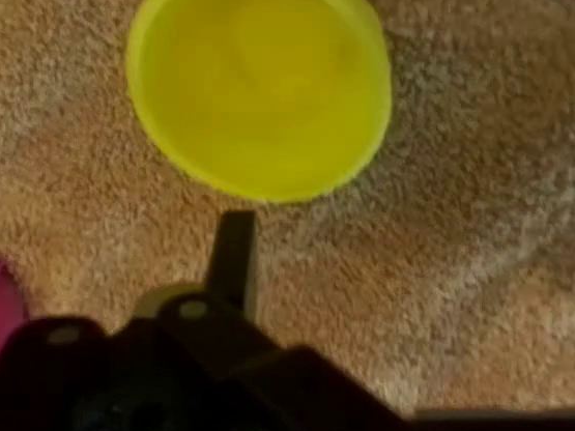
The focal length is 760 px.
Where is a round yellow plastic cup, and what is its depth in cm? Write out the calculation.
Pixel: (256, 55)
Edge pixels: (127, 75), (390, 75)
Size in pixels = 390 − 127 = 263 px
Real size ≈ 6.2 cm
Distance from the camera = focal length × real size ÷ size in pixels = 760 × 6.2 ÷ 263 = 17.9 cm
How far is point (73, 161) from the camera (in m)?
0.23
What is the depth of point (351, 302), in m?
0.24
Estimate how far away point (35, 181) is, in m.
0.24
